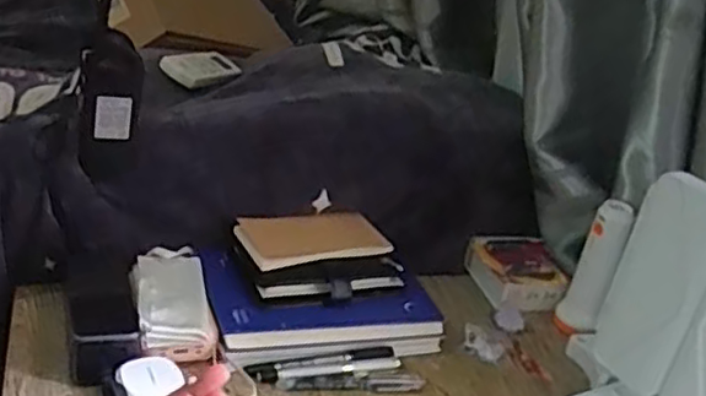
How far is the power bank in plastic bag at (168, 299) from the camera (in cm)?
67.8
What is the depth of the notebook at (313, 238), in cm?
73.5
